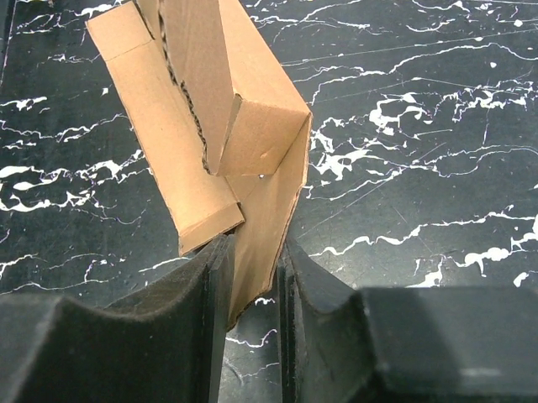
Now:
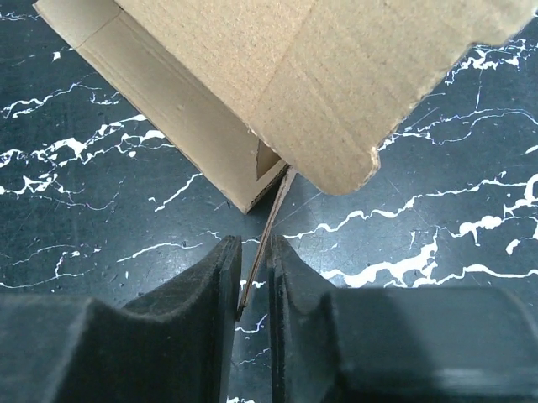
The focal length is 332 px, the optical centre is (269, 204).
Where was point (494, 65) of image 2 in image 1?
[501, 104]
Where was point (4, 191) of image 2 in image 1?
[50, 203]
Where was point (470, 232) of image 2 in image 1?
[476, 263]
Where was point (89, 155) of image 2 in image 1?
[123, 176]
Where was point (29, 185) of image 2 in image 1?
[70, 200]
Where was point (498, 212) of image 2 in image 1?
[506, 245]
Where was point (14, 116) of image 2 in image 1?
[65, 140]
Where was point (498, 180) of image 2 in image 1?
[506, 213]
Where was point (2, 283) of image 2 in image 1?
[38, 284]
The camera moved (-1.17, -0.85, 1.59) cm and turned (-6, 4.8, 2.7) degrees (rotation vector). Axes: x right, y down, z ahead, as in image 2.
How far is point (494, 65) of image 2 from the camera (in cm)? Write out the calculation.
In image 1: (501, 104)
Lens distortion: small
Without the rotation = (501, 104) rotated by (6, -4.8, -2.7) degrees = (464, 61)
Shift in x = 464 - 494 = -30 px
Pixels from centre = 464 - 269 = 195 px
Depth = (focal length * move right - pixels from centre * move ahead) / shift = (332 * (-1.17) - 195 * 1.59) / (-30) = (-388.44 - 310.05) / (-30) = -698.49 / (-30) = 23.3 cm
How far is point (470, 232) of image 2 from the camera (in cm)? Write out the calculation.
In image 1: (476, 263)
Lens distortion: small
Without the rotation = (476, 263) rotated by (6, -4.8, -2.7) degrees = (439, 217)
Shift in x = 439 - 470 = -31 px
Pixels from centre = 439 - 269 = 170 px
Depth = (focal length * move right - pixels from centre * move ahead) / shift = (332 * (-1.17) - 170 * 1.59) / (-31) = (-388.44 - 270.3) / (-31) = -658.74 / (-31) = 21.2 cm
